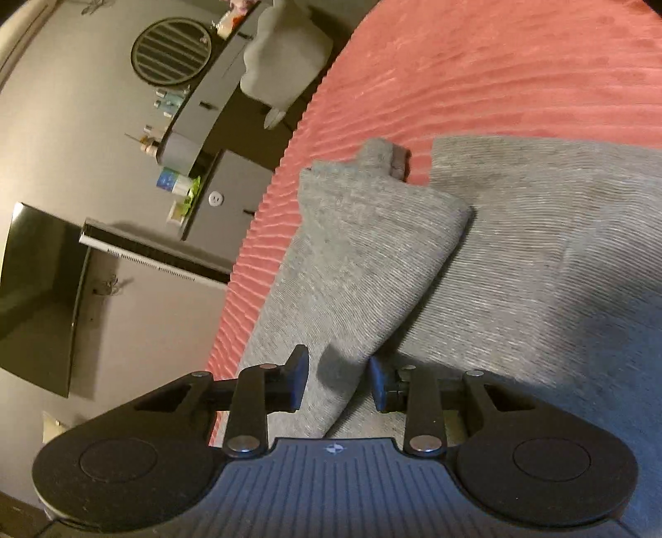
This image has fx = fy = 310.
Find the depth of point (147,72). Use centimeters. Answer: approx. 124.0 cm
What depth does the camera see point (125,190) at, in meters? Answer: approx. 1.407 m
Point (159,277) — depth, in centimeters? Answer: approx. 168.5 cm
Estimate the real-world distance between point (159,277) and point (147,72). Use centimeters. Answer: approx. 128.9 cm
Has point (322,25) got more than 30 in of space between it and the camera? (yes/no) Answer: yes
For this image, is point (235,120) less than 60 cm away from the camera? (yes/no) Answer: no
